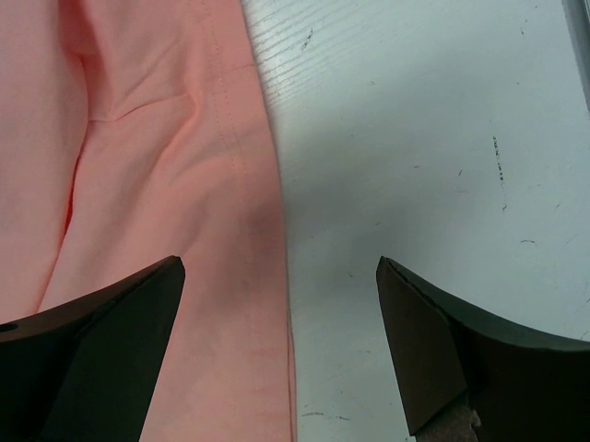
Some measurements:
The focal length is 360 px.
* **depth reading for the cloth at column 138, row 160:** 19.7 cm
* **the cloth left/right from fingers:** left by 8.0 cm
